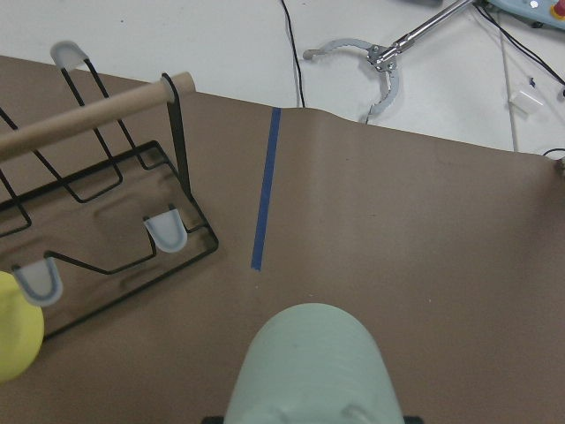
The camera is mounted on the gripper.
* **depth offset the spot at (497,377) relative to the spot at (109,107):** 17.1 cm
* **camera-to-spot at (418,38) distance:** 70.1 cm
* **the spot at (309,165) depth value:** 45.7 cm
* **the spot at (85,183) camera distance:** 40.5 cm
